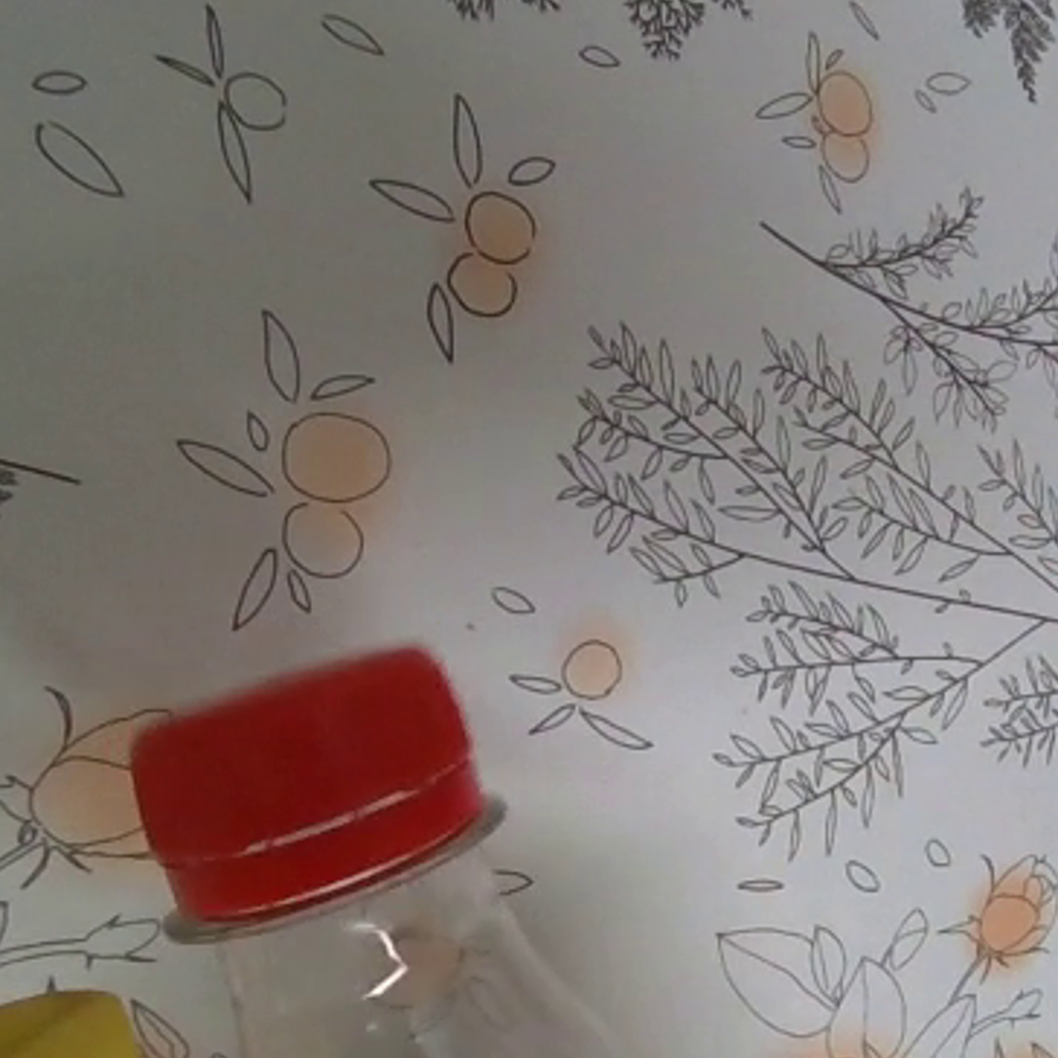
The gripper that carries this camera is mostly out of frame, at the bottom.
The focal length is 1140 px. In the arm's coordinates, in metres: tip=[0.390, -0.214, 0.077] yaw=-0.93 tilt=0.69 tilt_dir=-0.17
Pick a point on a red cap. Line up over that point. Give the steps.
Red cap: pixel (297, 792)
Spot straight below the gripper: (457, 899)
Error right in the image ≈ -0.022 m
Error up in the image ≈ 0.018 m
Image right, in the arm's axes = (cos(yaw), sin(yaw)) = (cos(-0.93), sin(-0.93)) = (0.598, -0.802)
Image up, in the arm's axes = (-sin(yaw), cos(yaw)) = (0.802, 0.598)
Move = error right × image right + error up × image up = -0.022 × (0.598, -0.802) + 0.018 × (0.802, 0.598) = (0.001, 0.028) m
New position = tip + move = (0.390, -0.214) + (0.001, 0.028) = (0.391, -0.186) m
Distance to move = √(0.001² + 0.028²) = 0.028 m
Already lined up (within 0.02 m)? 0.028 ≥ 0.02, so no
